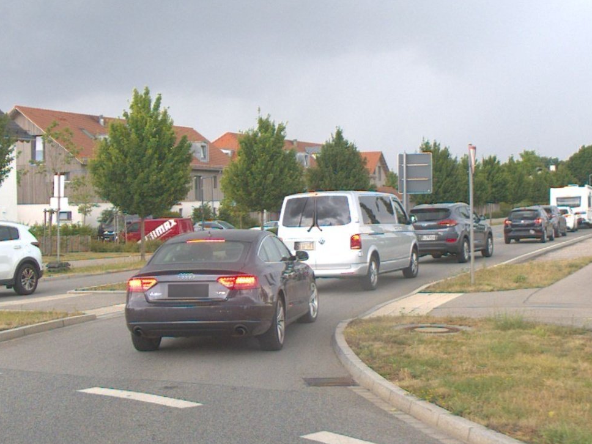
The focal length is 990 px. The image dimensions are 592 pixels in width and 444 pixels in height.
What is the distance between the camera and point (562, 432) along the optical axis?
6628mm

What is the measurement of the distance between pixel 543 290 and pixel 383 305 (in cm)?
361

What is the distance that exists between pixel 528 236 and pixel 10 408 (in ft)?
115

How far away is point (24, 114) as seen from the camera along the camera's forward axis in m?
74.7

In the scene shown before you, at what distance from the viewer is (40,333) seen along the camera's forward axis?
14.2 metres

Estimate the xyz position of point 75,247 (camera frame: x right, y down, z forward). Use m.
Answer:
(-12.23, 1.39, 54.30)

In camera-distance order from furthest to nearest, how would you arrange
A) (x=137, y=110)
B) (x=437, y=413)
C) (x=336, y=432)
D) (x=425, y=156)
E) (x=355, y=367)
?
(x=425, y=156)
(x=137, y=110)
(x=355, y=367)
(x=437, y=413)
(x=336, y=432)

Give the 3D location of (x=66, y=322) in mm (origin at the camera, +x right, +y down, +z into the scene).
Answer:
(-3581, 1494, 15241)

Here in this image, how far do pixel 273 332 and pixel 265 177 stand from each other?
4052 centimetres

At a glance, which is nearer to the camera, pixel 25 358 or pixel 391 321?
pixel 25 358

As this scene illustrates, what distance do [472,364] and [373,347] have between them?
4.45ft

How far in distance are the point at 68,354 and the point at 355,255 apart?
27.8 feet

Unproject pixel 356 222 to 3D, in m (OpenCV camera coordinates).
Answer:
(1.17, 0.00, 19.34)

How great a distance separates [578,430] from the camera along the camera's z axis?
648 cm

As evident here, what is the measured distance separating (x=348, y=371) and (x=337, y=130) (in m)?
54.4

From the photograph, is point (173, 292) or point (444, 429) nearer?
point (444, 429)

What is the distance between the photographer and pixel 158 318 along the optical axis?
1098 centimetres

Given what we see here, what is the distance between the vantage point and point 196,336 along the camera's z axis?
440 inches

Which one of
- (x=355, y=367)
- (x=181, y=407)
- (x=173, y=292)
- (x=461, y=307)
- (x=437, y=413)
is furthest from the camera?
(x=461, y=307)

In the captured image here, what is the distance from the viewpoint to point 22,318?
1543 cm

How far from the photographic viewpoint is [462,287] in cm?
1872

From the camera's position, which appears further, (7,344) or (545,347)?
(7,344)

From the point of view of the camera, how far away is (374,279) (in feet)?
65.7
